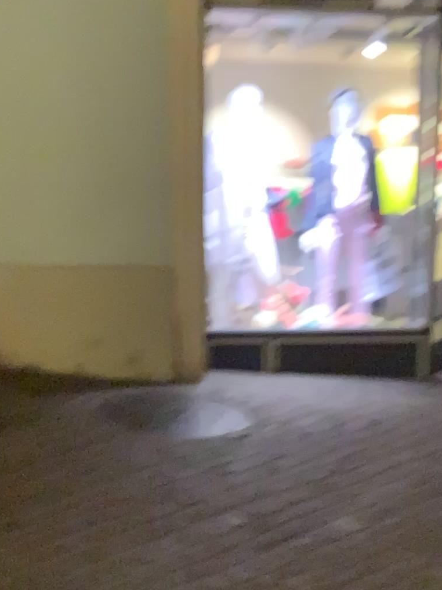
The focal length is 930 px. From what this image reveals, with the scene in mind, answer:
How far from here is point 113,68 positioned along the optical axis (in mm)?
4905

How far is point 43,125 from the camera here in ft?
16.1

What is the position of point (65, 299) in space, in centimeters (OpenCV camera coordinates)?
(-82, 2, 495)

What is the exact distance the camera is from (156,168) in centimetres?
498

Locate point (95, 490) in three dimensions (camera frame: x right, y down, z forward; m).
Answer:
(-0.46, 0.72, 3.40)

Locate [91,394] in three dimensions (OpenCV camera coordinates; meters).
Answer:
(-0.65, 0.51, 4.71)

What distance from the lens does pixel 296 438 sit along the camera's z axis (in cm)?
417

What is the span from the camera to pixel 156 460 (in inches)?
149

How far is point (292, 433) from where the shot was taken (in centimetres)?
423

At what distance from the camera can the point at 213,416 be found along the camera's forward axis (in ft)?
14.7

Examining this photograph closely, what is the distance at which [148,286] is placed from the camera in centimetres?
501

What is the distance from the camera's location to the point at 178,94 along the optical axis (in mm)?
4923
